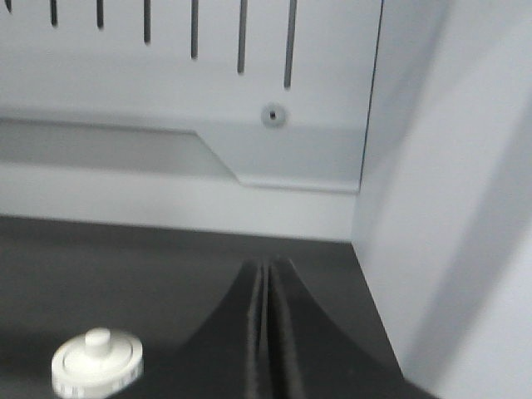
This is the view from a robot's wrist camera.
- How far do I shift left or right to line up with the lid seen at (96,362) in cm? Use signs: + is right.
= -15.6
- How far in front of the end effector tip, along its axis, is the lid seen at (96,362) in cm?
= 20.3
- Should the arm shift up or down, in the image from its camera, to be aimed at the lid seen at (96,362)?
= down
